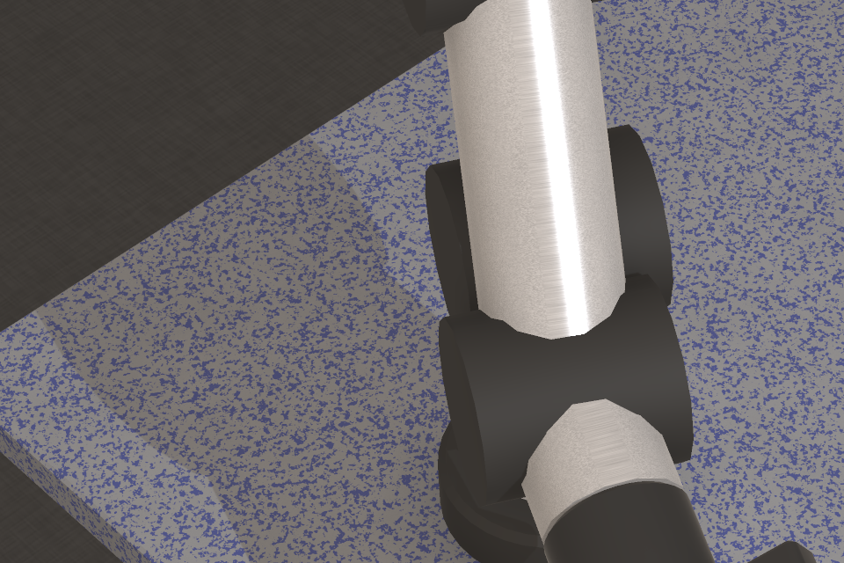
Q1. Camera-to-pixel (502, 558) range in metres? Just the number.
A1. 1.61

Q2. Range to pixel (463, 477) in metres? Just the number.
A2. 1.62

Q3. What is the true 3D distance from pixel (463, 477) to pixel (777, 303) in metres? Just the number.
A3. 0.22

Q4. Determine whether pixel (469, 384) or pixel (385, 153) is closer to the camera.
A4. pixel (469, 384)

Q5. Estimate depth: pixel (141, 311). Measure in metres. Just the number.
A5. 1.76

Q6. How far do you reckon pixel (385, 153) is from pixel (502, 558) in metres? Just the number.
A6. 0.31

